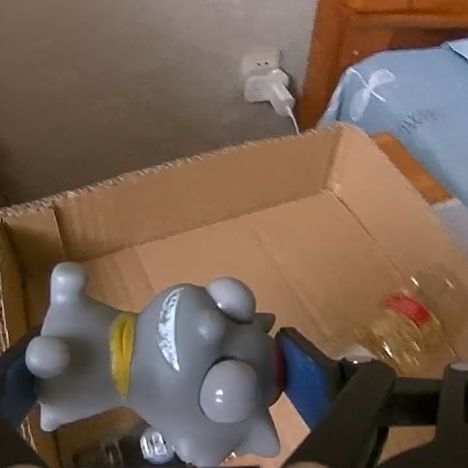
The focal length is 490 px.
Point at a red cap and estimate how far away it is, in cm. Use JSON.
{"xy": [413, 313], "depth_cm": 22.8}
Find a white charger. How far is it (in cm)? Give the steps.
Position in the image: (266, 84)
Edges: (243, 97), (289, 87)
Apparent size = √((289 - 243)² + (97 - 87)²) = 47 px
Real size ≈ 9.3 cm
Distance = focal length × real size / apparent size = 490 × 9.3 / 47 = 97.0 cm
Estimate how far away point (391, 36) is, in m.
0.691
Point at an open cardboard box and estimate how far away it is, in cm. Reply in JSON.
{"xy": [301, 175], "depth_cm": 34.0}
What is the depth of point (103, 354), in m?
0.121
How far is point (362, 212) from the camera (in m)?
0.333
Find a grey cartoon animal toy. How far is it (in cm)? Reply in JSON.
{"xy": [172, 356], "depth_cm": 11.4}
